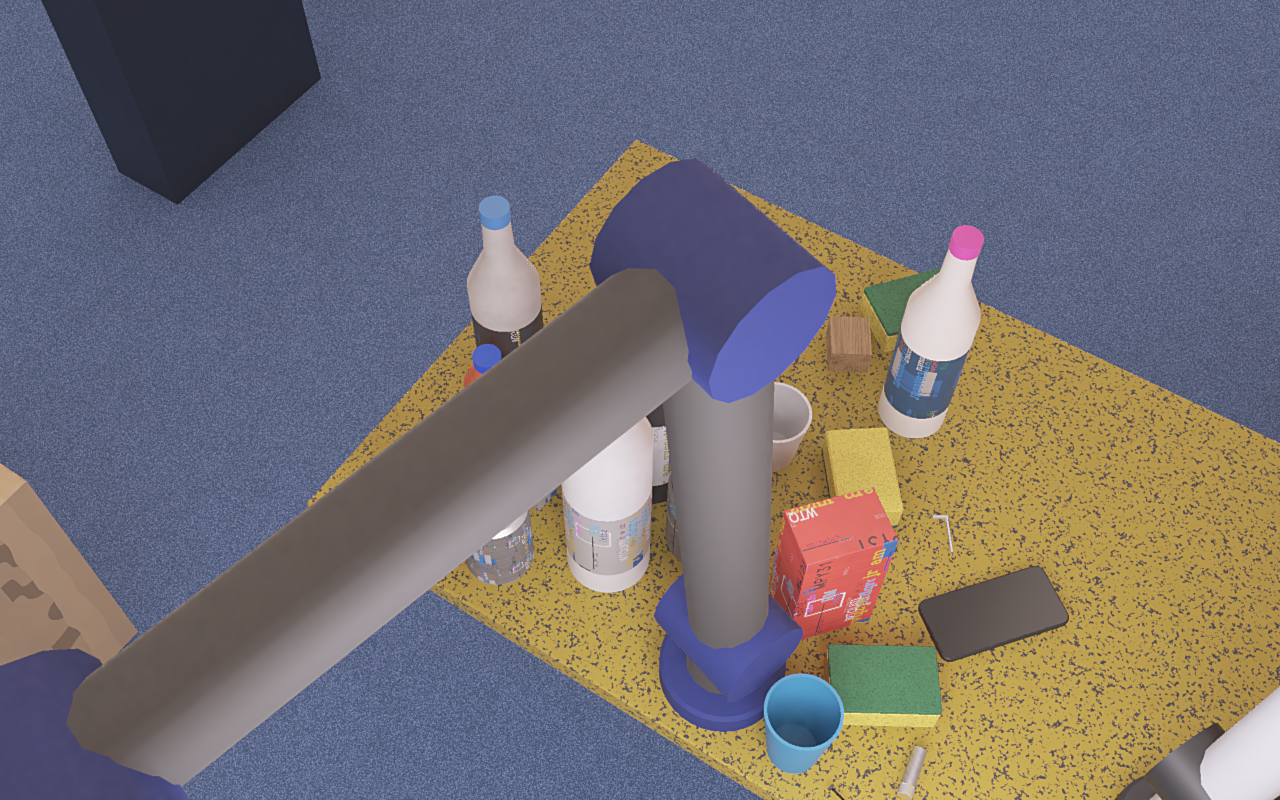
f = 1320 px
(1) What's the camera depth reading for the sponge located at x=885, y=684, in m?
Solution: 1.29
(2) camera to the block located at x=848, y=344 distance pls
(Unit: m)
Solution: 1.52
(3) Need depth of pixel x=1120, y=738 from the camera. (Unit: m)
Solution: 1.30
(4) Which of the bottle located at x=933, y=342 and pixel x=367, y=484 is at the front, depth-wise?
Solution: pixel x=367, y=484
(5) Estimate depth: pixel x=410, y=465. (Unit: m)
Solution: 0.68
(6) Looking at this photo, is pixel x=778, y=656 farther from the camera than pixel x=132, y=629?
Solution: no
